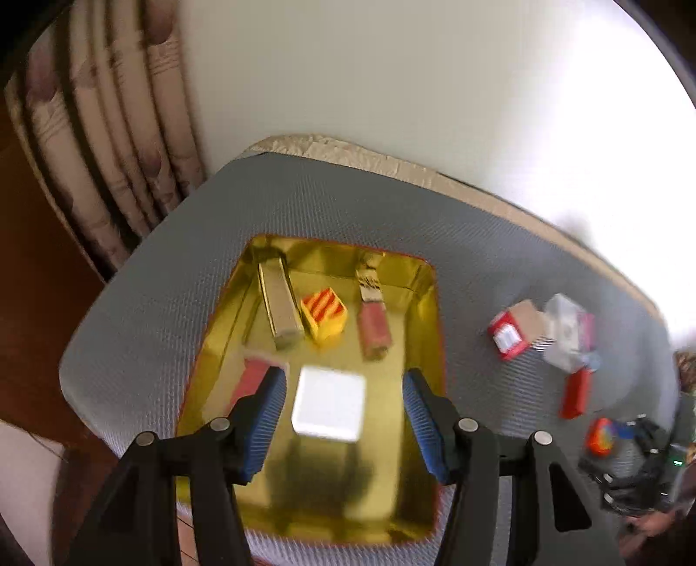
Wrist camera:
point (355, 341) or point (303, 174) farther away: point (303, 174)
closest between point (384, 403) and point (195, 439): point (195, 439)
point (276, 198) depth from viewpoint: 361 millimeters
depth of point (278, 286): 242 millimeters
